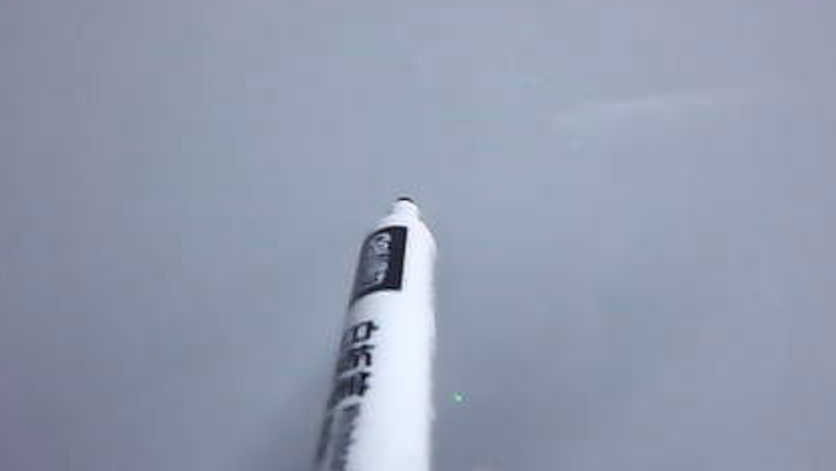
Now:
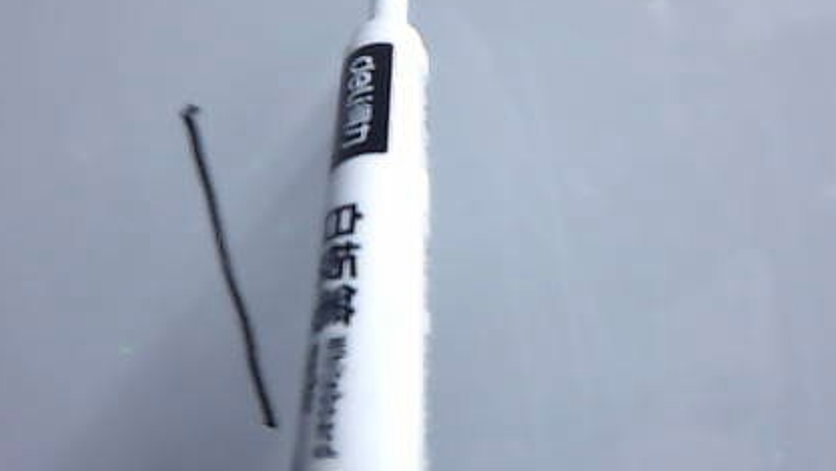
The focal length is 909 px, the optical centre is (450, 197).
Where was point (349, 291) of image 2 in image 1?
moved
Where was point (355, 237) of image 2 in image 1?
moved
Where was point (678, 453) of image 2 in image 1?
out of view
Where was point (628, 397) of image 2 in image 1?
out of view
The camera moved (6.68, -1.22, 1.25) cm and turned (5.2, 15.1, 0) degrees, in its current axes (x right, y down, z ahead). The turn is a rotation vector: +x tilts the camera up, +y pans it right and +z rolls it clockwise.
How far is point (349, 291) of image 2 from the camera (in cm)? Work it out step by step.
Same point in image 1: it moved, so can't triangulate
Estimated depth ~ 10.9 cm
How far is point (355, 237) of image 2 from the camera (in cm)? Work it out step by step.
Same point in image 1: it moved, so can't triangulate
Estimated depth ~ 11.5 cm
